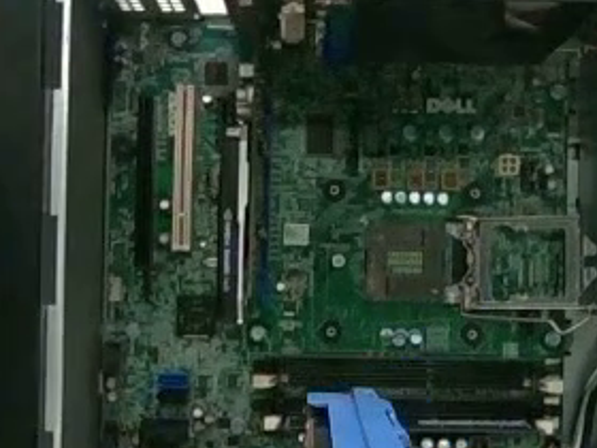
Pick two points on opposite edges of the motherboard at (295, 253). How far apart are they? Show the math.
Real size: about 24.4 cm
Endpoints: (110, 248), (580, 263)
Size in pixels = sqrt((580 - 110)^2 + (263 - 248)^2) = 470 px
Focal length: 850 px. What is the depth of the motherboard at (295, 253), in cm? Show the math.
Depth = focal length * real size / size in pixels = 850 * 24.4 / 470 = 44.1 cm
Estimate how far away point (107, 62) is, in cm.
44.0
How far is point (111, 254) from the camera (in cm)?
44.8
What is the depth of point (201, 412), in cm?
43.8
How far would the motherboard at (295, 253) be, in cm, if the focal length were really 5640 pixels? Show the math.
Depth = focal length * real size / size in pixels = 5640 * 24.4 / 470 = 292.8 cm
